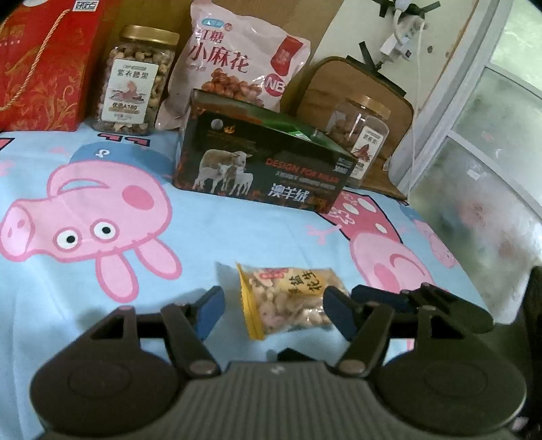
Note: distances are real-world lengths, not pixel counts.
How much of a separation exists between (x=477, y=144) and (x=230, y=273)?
0.692 m

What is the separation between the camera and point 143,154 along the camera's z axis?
254 millimetres

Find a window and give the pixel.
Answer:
(491,141)

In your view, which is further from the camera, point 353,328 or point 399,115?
point 399,115

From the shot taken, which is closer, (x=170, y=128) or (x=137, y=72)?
(x=137, y=72)

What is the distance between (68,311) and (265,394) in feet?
0.400

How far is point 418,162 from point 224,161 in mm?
625

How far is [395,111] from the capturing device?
1.818 ft

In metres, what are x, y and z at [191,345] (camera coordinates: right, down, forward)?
(-0.026, 0.034, 0.067)

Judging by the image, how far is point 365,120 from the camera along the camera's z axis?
0.377 meters

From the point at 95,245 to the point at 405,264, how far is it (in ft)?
1.162

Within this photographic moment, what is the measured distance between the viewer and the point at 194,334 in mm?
74

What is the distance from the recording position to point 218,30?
0.280 m

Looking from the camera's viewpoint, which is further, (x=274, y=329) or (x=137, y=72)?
(x=137, y=72)

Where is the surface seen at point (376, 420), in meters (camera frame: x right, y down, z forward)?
(0.021, 0.040, 0.039)

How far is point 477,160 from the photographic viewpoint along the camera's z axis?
1.587 ft

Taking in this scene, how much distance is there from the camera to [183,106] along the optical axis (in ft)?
1.085

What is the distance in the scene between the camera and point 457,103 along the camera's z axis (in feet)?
1.655
